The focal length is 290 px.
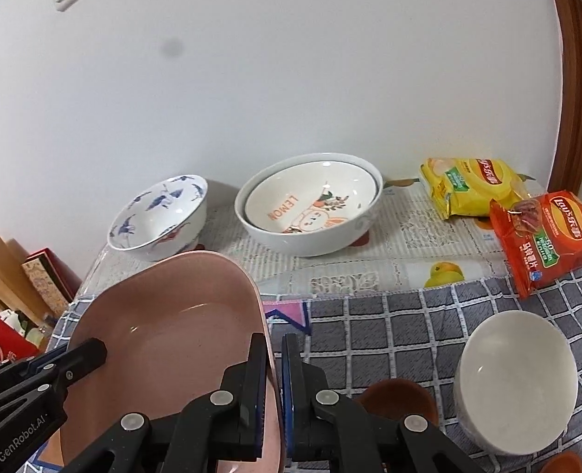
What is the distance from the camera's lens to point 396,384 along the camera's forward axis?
0.197 meters

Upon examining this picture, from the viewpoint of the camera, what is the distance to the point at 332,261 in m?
0.351

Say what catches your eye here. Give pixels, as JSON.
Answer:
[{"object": "white bowl", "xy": [516, 385]}]

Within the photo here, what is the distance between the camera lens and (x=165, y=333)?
0.490 feet

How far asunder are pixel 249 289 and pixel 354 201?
29.8cm

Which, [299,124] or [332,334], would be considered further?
[299,124]

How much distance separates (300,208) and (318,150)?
10.4 cm

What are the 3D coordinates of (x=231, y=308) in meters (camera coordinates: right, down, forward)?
(-0.032, 0.038, 0.147)

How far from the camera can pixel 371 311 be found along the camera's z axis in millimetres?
284

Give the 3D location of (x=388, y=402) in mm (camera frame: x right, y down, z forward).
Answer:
(83, 133, 195)

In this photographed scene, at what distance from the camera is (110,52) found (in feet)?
1.082

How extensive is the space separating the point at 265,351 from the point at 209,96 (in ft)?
1.351

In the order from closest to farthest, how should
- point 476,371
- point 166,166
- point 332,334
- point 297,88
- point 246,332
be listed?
point 246,332 → point 476,371 → point 332,334 → point 297,88 → point 166,166

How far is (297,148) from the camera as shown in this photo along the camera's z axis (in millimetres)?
447

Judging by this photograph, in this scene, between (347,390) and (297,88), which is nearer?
(347,390)

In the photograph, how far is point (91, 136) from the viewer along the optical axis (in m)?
0.422

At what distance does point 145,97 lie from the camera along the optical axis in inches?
15.32

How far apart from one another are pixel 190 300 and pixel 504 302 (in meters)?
0.306
